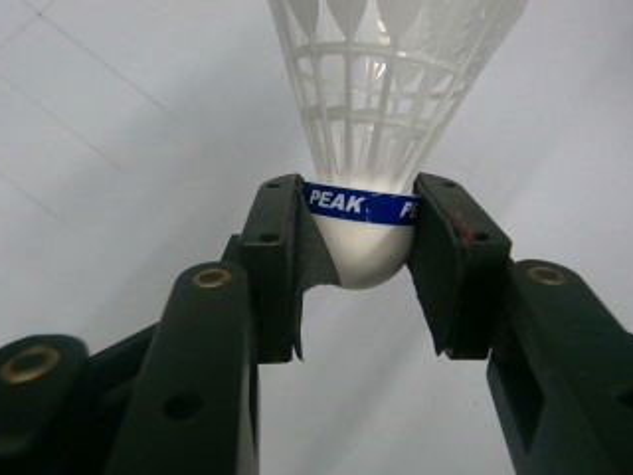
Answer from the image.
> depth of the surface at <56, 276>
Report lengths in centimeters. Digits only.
16.7
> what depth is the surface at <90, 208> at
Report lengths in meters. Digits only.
0.173
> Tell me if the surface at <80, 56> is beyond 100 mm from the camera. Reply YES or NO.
YES
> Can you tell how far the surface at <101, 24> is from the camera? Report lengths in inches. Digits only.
7.3
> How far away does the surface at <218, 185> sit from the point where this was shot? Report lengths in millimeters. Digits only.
179
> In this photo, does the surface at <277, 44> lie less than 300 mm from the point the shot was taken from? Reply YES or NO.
YES
